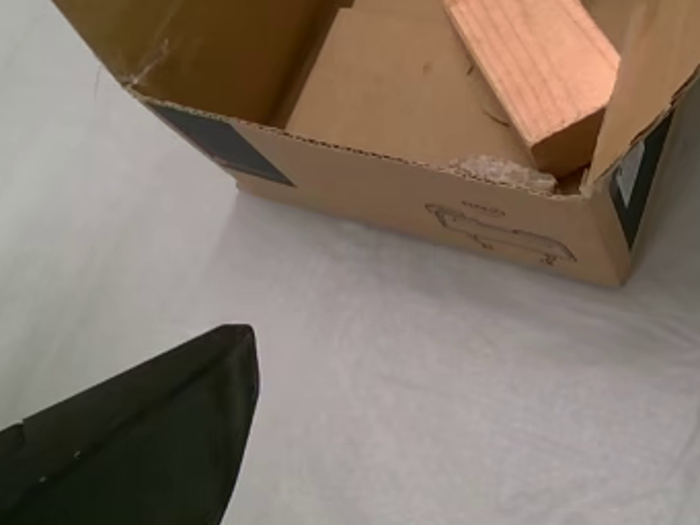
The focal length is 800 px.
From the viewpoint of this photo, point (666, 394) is 0.34m away.
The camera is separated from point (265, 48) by 0.46m.
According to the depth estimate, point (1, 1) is 0.65m from the camera.
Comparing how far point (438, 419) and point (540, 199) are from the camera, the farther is point (438, 419).
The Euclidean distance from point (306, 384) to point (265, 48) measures 0.19m.
